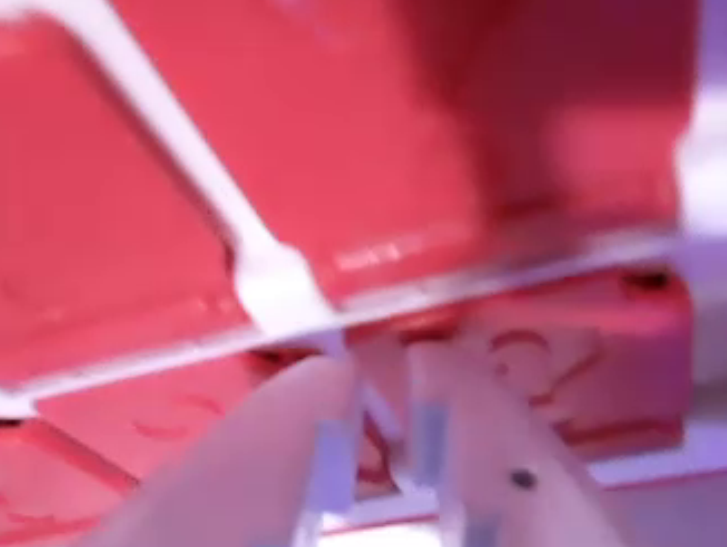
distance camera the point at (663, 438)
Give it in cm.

I'd estimate 8.4 centimetres.

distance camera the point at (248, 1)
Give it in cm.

I'd estimate 4.0 centimetres.

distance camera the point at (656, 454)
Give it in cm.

I'd estimate 8.6 centimetres.

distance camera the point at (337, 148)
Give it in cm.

I'd estimate 4.8 centimetres.

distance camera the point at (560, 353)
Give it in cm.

I'd estimate 7.0 centimetres.

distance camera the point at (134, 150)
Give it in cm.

I'd estimate 4.7 centimetres.

